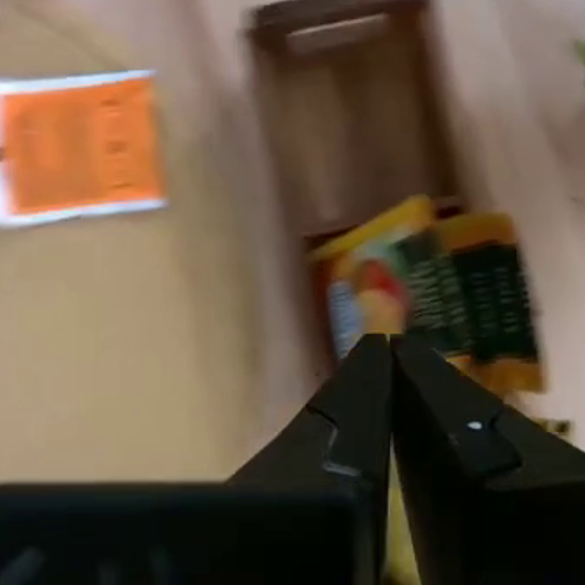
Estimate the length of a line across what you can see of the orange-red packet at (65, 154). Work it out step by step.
Real size: about 6.4 cm
Opposite edges: (56, 79), (73, 217)
Size in pixels = sqrt((73 - 56)^2 + (217 - 79)^2) = 139 px
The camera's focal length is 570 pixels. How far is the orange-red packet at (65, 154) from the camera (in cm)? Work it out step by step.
Depth = focal length * real size / size in pixels = 570 * 6.4 / 139 = 26.2 cm
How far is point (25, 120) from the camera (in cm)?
25.9
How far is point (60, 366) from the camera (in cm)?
26.4
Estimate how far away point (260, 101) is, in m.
0.230
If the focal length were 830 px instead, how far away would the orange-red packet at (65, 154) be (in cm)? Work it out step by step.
Depth = focal length * real size / size in pixels = 830 * 6.4 / 139 = 38.2 cm
